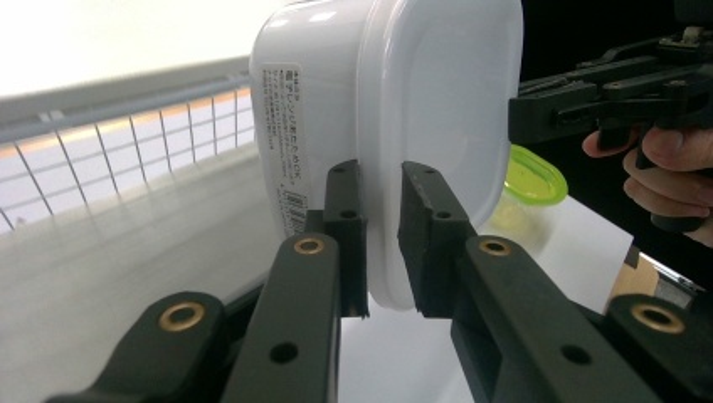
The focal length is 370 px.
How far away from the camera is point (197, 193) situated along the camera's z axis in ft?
1.150

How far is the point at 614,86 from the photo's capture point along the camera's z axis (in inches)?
7.05

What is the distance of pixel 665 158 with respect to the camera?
0.579 feet

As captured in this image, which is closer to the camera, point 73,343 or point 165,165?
point 73,343

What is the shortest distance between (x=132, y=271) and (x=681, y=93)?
1.163 ft

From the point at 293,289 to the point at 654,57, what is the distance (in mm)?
234

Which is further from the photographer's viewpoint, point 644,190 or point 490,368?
point 644,190

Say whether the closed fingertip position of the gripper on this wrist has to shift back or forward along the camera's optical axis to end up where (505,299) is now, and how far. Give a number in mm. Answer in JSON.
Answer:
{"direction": "back", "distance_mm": 53}

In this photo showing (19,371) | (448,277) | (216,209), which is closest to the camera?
(448,277)

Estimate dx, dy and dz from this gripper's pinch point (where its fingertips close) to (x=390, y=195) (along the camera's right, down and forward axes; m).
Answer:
(0.002, -0.009, 0.007)

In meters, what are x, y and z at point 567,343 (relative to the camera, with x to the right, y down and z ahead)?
(0.030, 0.020, 0.051)

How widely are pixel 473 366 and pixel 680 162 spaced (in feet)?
0.583

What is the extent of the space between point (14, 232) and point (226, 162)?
18.0 cm

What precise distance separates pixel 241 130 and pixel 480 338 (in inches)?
17.44

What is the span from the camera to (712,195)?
19.2 centimetres

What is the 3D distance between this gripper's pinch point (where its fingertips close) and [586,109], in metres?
0.134

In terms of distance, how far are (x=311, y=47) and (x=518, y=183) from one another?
35.8 cm

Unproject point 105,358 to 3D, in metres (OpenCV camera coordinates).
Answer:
(-0.163, 0.102, 0.234)

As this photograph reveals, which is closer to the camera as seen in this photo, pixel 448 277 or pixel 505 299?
pixel 505 299

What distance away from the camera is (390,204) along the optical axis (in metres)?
0.121

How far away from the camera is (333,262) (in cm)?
7.1

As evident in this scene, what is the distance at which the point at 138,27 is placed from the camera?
0.476 metres

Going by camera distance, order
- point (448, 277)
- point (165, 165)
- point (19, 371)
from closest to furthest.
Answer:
point (448, 277), point (19, 371), point (165, 165)

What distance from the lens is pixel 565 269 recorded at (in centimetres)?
40.4

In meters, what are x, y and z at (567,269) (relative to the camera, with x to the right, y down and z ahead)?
(0.235, 0.076, 0.405)

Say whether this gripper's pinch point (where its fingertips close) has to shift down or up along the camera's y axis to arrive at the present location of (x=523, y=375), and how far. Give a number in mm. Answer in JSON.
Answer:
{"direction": "down", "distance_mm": 17}

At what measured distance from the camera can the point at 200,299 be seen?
0.063 metres
